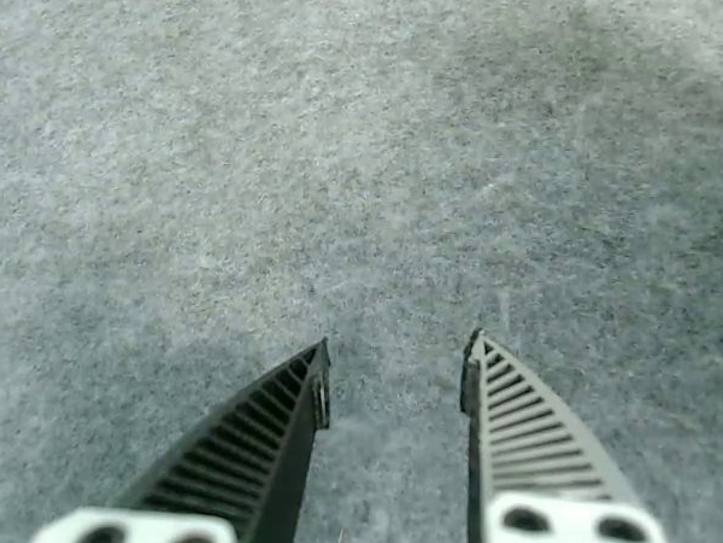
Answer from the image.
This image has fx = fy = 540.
What's the z-distance of point 368,205 from the camera?
20.7 cm.
Distance from camera to point 509,190: does it exceed 9.3 cm?
Yes.
point 158,474 further from lens than point 536,151
No.
What distance is point 325,497 from the camera at?
15.8 cm.
50 cm: is point 522,141 farther than that from the camera?
No.
How far does point 407,157 lie from the point of view of this shot?
21.6 cm.
